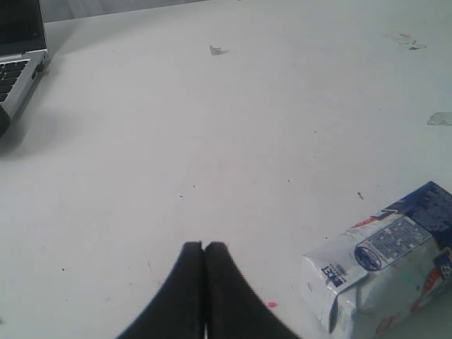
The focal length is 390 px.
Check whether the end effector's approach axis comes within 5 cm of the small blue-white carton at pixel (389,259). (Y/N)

N.

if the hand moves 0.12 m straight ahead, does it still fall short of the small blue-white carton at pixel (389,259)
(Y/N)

N.

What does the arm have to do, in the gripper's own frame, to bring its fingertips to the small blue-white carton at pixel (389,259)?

Right: 9.3 cm / down: 3.9 cm / forward: 6.4 cm.

